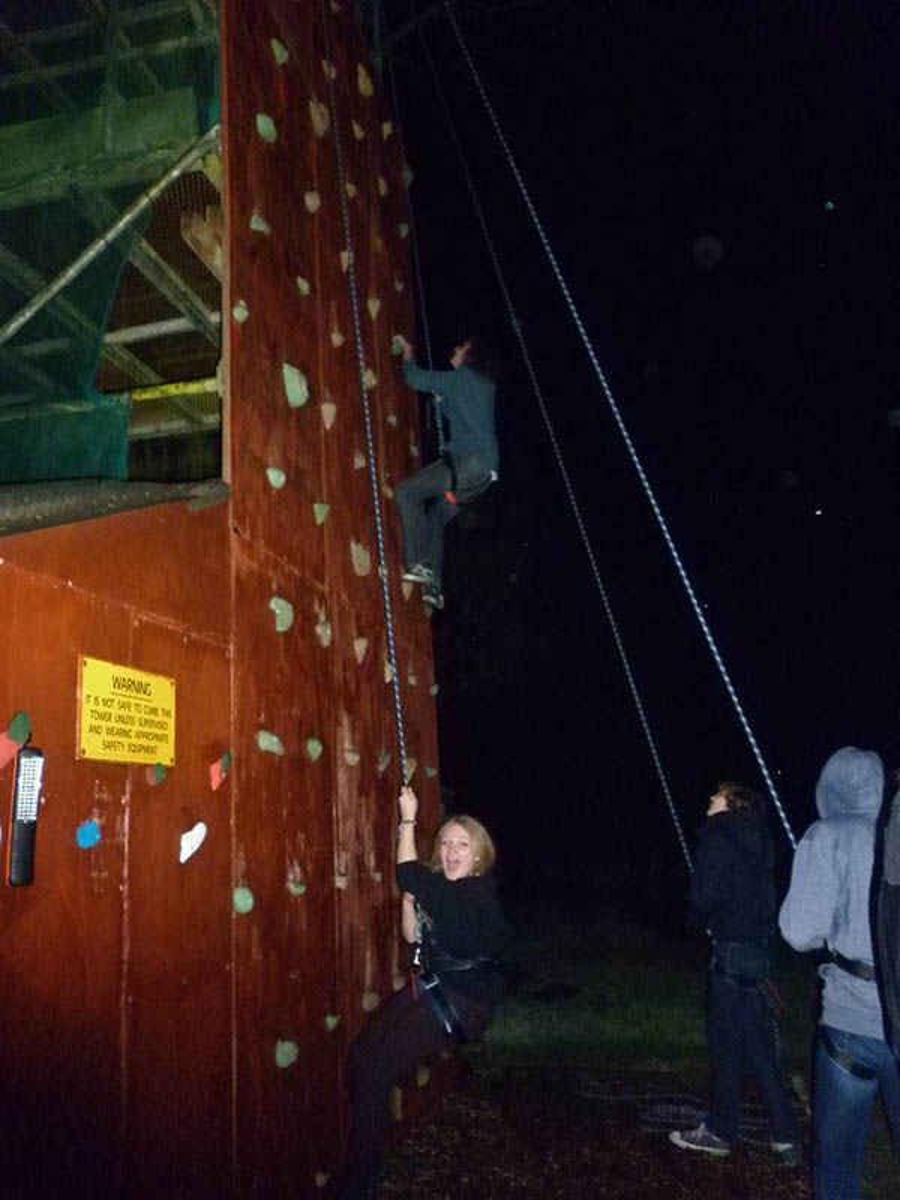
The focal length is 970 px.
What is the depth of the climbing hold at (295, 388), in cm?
371.7
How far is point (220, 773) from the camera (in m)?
3.356
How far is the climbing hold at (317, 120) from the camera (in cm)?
538.8
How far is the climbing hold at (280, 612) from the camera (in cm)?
405.9
